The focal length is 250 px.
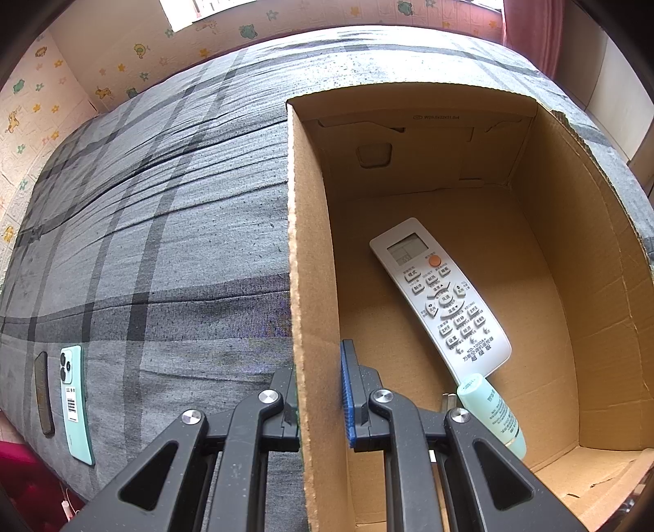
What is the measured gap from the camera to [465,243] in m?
0.190

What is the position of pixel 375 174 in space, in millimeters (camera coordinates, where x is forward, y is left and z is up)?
(200, -46, 93)

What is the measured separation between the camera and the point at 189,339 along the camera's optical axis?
195mm

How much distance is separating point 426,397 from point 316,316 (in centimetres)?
11.8

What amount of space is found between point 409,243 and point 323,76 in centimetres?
38.7

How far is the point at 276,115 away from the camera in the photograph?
0.312 meters

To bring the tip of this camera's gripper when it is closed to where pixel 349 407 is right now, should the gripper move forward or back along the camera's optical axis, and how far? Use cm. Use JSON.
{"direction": "back", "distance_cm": 5.6}

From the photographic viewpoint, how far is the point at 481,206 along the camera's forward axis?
0.200 m

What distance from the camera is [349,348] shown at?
110 mm

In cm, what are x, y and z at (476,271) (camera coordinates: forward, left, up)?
(17.8, -12.6, 0.9)

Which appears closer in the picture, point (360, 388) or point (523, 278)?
point (360, 388)

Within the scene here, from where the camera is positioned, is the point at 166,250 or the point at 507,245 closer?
the point at 507,245

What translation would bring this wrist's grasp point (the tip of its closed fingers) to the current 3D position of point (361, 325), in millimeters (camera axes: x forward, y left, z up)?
(49, -28, 4)

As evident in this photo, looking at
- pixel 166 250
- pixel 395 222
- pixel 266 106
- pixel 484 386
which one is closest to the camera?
pixel 484 386

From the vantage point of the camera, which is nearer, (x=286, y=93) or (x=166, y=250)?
(x=166, y=250)

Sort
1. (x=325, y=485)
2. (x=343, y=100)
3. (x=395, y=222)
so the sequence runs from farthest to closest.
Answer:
(x=395, y=222), (x=343, y=100), (x=325, y=485)

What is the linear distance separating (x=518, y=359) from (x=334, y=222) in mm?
194

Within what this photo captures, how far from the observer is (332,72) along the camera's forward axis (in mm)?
348

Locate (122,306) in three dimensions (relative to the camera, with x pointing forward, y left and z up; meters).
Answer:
(0.217, 0.225, -0.026)

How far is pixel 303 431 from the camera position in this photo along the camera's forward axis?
6.3cm

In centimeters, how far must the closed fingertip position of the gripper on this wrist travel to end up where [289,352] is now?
5.6

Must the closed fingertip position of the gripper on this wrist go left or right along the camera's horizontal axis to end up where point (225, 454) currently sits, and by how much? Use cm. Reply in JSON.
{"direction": "left", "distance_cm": 2.5}

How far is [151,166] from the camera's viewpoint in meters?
0.324

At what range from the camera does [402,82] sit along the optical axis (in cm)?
12.4

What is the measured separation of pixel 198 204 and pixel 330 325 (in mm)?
241

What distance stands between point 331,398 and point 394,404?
24 millimetres

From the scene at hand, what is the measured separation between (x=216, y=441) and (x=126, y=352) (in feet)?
0.715
